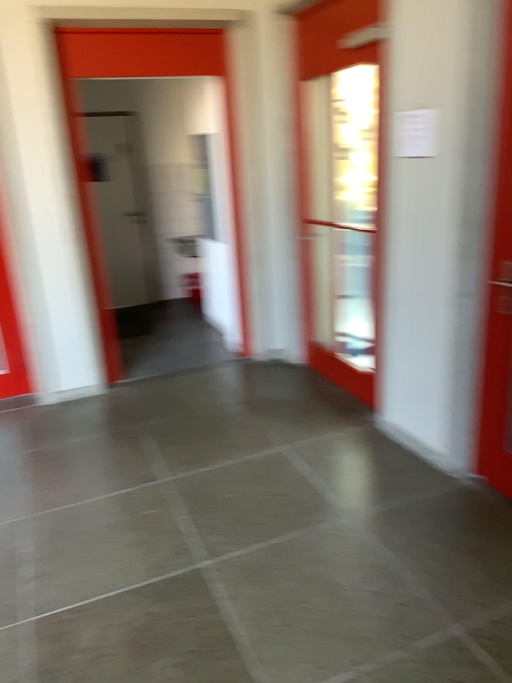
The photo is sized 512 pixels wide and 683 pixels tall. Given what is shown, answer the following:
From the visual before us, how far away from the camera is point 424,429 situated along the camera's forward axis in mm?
2824

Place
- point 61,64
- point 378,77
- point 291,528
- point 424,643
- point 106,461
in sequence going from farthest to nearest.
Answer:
point 61,64 > point 106,461 > point 378,77 > point 291,528 > point 424,643

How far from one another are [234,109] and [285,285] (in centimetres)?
129

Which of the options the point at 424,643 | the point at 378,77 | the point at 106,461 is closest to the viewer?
the point at 424,643

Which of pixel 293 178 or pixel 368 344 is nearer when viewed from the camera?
pixel 368 344

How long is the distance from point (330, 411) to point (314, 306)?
734 millimetres

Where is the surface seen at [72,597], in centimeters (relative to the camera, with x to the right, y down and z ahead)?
(-69, 100, 214)

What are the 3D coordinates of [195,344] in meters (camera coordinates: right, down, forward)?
(-0.52, 0.09, 4.88)

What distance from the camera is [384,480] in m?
2.75

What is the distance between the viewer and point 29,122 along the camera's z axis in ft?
11.5

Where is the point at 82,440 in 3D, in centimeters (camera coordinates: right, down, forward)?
(-101, 63, 333)

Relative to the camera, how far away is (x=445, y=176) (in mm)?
2402

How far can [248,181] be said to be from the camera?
411 cm

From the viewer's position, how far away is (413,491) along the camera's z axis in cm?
265

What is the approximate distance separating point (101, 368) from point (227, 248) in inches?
50.9

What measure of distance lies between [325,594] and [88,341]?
265 cm

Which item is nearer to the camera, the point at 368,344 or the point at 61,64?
the point at 368,344

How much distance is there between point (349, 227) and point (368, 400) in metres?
0.99

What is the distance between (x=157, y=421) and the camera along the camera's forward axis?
139 inches

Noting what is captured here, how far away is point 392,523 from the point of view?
2434mm

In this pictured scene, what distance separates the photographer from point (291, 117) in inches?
142

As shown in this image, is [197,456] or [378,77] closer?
[378,77]

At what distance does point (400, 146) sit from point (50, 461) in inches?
95.6
